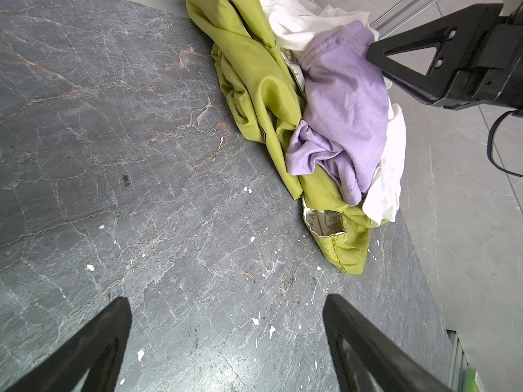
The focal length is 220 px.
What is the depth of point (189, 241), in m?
0.200
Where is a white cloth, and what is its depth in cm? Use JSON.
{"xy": [380, 206], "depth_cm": 32.1}
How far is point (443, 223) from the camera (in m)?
0.533
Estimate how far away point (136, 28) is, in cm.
22.2
